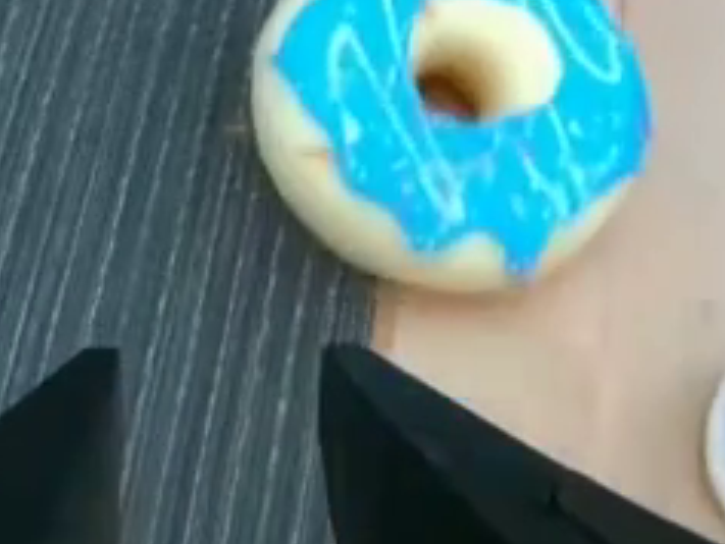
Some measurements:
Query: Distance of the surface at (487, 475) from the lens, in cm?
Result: about 7.8 cm
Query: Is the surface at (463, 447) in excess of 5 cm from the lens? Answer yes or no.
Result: yes
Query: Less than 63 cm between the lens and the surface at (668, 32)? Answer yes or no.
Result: yes
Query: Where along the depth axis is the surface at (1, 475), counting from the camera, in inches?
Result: about 2.8 in
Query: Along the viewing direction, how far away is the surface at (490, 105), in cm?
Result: about 21.2 cm
